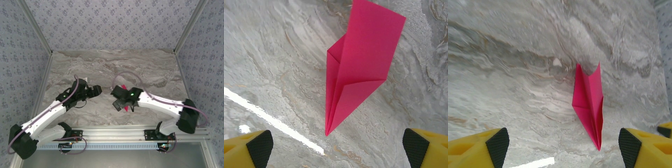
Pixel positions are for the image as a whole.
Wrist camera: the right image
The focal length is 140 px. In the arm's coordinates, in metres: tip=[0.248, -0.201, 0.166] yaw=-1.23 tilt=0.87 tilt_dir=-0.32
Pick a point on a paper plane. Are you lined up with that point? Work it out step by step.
Paper plane: pixel (589, 105)
Spot straight below the gripper: (506, 122)
Offset right in the image ≈ 0.172 m
Offset up in the image ≈ 0.031 m
Image right, in the arm's axes = (cos(yaw), sin(yaw)) = (cos(-1.23), sin(-1.23)) = (0.334, -0.942)
Image up, in the arm's axes = (-sin(yaw), cos(yaw)) = (0.942, 0.334)
Move = offset right · image right + offset up · image up = 0.172 · (0.334, -0.942) + 0.031 · (0.942, 0.334) = (0.087, -0.152) m
Target = tip + move = (0.248, -0.201) + (0.087, -0.152) = (0.335, -0.353) m
Length of the move = √(0.087² + (-0.152)²) = 0.175 m
Lined up (within 0.02 m)? 0.175 ≥ 0.02, so no
